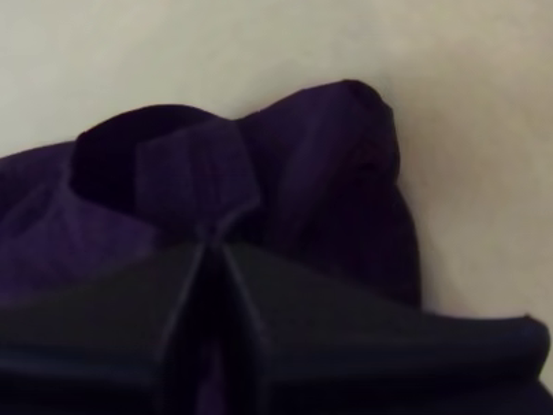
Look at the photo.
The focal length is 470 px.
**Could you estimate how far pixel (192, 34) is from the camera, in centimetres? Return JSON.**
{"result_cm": 24.9}

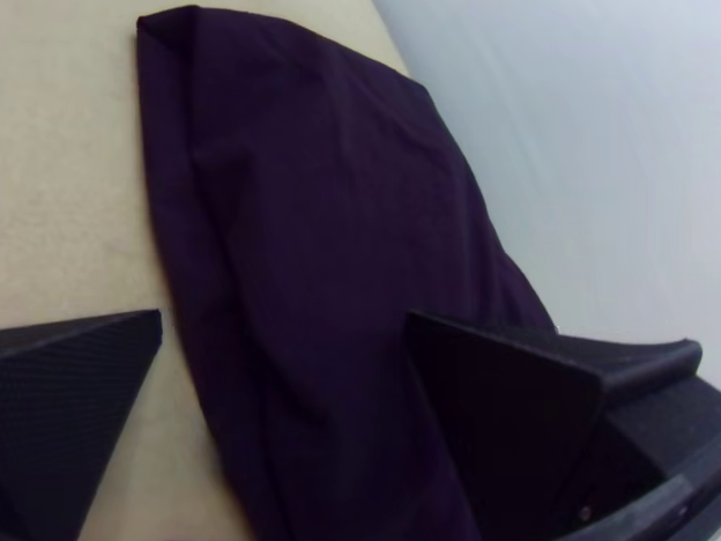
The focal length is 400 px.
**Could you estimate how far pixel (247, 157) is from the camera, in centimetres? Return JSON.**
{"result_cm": 11.2}

